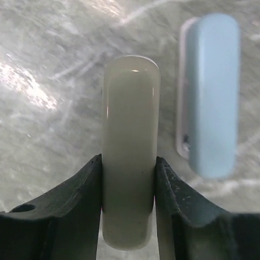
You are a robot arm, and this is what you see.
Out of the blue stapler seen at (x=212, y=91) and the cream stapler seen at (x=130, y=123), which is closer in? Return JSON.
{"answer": "cream stapler"}

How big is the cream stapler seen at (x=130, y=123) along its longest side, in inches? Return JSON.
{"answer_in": 4.0}

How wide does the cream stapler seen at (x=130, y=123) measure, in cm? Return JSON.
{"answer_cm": 2.7}

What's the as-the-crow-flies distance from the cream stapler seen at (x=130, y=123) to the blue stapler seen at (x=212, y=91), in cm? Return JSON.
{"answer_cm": 6.3}

